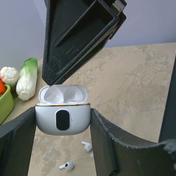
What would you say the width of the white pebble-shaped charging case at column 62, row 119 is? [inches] 2.0 inches
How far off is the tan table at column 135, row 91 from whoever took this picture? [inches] 15.7 inches
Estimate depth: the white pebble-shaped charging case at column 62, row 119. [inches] 5.1 inches
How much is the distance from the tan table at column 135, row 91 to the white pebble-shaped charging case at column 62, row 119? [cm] 32.8 centimetres
